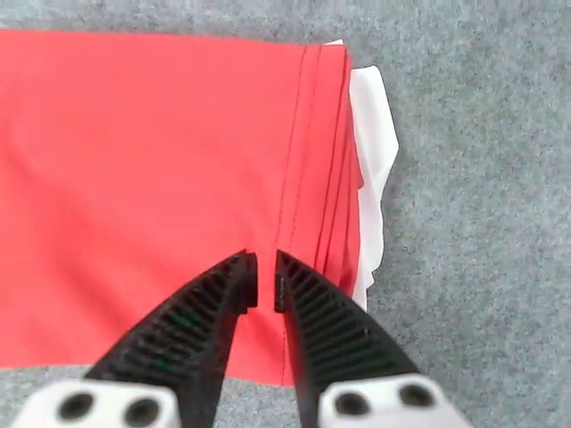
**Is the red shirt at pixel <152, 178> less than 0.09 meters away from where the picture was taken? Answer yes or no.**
No

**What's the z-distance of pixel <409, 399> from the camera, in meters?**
The camera is 0.08 meters from pixel <409, 399>.

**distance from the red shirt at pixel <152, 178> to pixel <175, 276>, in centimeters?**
I get 4 centimeters.

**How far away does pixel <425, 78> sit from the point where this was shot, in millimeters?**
Looks like 215 millimeters.

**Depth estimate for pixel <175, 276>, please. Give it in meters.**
It's roughly 0.17 meters from the lens.

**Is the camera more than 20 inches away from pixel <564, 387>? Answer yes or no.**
No

